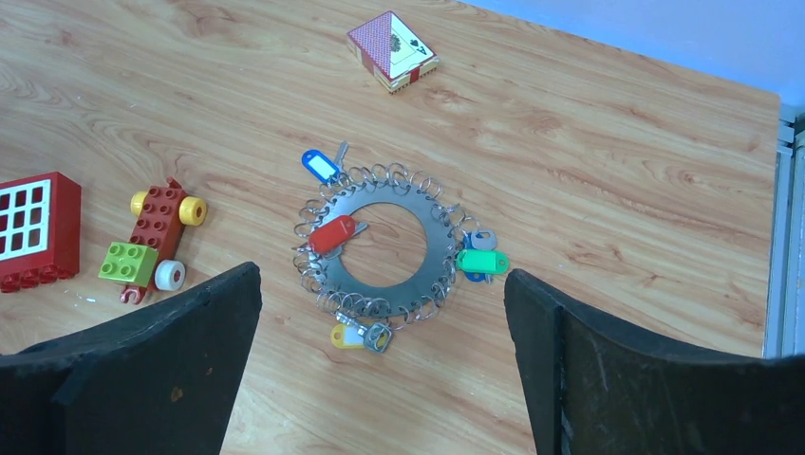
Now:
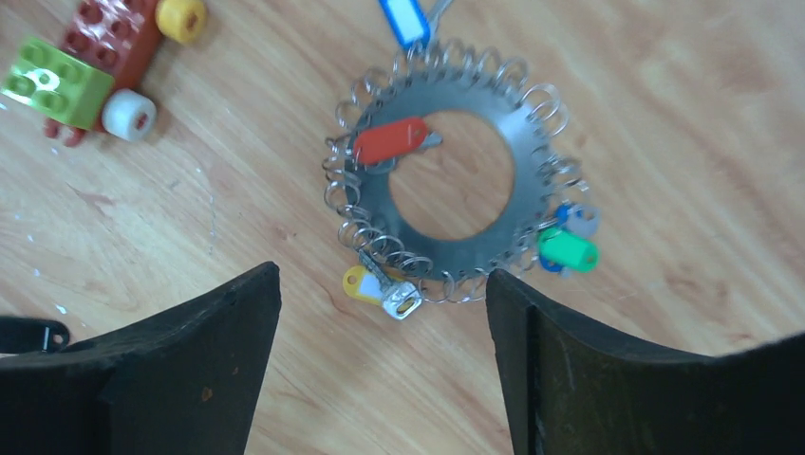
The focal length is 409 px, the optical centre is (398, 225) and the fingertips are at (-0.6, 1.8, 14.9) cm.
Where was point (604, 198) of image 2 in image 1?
[492, 221]
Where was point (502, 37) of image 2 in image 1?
[383, 156]
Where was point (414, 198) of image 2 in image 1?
[362, 266]
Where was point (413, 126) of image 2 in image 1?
[344, 221]
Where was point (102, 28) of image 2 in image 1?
[149, 228]
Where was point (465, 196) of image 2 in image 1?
[397, 253]
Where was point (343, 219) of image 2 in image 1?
[318, 295]
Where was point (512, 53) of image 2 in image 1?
[391, 162]
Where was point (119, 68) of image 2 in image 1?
[160, 247]
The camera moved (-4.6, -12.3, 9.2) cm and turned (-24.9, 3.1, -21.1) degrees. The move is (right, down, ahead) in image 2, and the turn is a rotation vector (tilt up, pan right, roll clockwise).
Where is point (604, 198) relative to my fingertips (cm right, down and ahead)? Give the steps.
Same point in image 1: (492, 221)
Lens distortion: small
Corrected for the turn = (492, 221) rotated by (24.9, -3.1, 21.1) degrees = (505, 71)
Shift in y = 71 − 198 = -127 px
Pixels from centre = 71 − 225 = -154 px
Depth = (focal length × move down − pixels from centre × move ahead) ÷ shift = (409 × (-12.3) − (-154) × 9.2) ÷ (-127) = (-5030.7 − (-1416.8)) ÷ (-127) = -3613.9 ÷ (-127) = 28.5 cm
Right of the camera = (x − centre x) × depth ÷ focal length = (604 − 398) × 28.5 ÷ 409 = 14.4 cm
Down from the camera = (y − centre y) × depth ÷ focal length = (198 − 225) × 28.5 ÷ 409 = -1.9 cm
Offset = (right, down, depth) − fingertips = (14.4, -1.9, 28.5) − (-0.6, 1.8, 14.9) = (15.0, -3.7, 13.6) cm
Between the fingers? no
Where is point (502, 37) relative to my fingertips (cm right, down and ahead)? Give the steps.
Same point in image 1: (383, 156)
Lens distortion: small
Corrected for the turn = (383, 156) rotated by (24.9, -3.1, 21.1) degrees = (424, -57)
Shift in y = -57 − 37 = -94 px
Pixels from centre = -57 − 225 = -282 px
Depth = (focal length × move down − pixels from centre × move ahead) ÷ shift = (409 × (-12.3) − (-282) × 9.2) ÷ (-94) = (-5030.7 − (-2594.4)) ÷ (-94) = -2436.3 ÷ (-94) = 25.9 cm
Right of the camera ≈ 6.7 cm
Down from the camera ≈ -12.1 cm
Offset = (right, down, depth) − fingertips = (6.7, -12.1, 25.9) − (-0.6, 1.8, 14.9) = (7.3, -13.9, 11.0) cm
Between the fingers? no
